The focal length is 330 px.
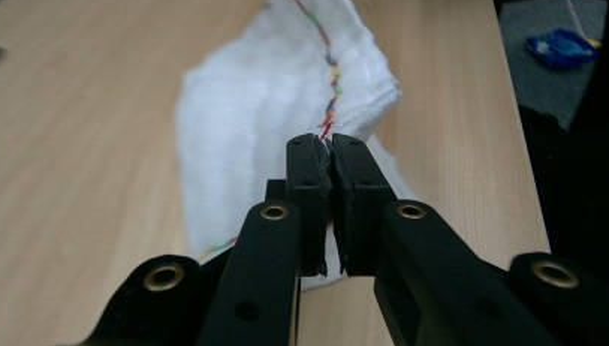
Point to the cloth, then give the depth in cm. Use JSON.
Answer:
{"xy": [276, 87], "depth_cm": 26.1}

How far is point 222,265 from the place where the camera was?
0.226 ft

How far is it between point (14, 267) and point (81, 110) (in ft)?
0.456

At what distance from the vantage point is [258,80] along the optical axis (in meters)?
0.270

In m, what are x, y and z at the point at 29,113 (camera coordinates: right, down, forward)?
(-0.246, -0.054, 0.283)

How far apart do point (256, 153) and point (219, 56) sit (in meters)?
0.125

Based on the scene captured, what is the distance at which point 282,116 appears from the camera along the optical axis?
24.2cm

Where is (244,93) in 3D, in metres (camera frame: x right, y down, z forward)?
(-0.049, -0.065, 0.263)

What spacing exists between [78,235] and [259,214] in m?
0.192

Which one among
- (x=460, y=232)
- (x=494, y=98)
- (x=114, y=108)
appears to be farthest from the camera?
(x=114, y=108)

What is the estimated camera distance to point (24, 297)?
0.187 meters

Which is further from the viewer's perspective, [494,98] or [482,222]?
[494,98]

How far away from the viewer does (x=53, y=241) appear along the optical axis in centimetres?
20.6

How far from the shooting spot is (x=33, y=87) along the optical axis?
11.92 inches

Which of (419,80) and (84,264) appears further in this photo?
(419,80)

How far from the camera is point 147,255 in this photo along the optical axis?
7.67 inches

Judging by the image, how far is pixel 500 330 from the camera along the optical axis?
1.87 inches

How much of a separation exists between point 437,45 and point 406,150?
0.121m
